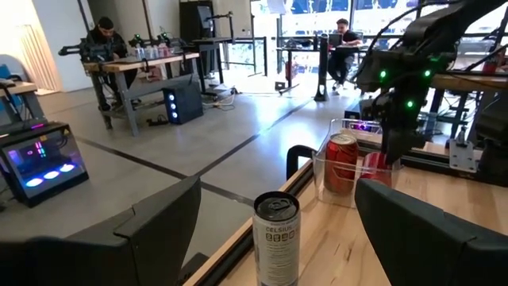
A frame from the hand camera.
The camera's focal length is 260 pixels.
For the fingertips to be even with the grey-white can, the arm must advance 5.5 inches.
